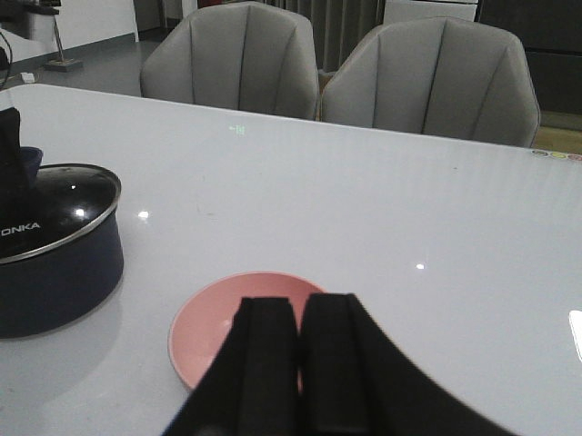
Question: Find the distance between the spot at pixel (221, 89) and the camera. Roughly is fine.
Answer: 125 centimetres.

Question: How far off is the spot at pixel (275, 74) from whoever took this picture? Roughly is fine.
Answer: 118 centimetres.

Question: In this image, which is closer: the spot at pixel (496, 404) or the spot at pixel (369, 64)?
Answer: The spot at pixel (496, 404).

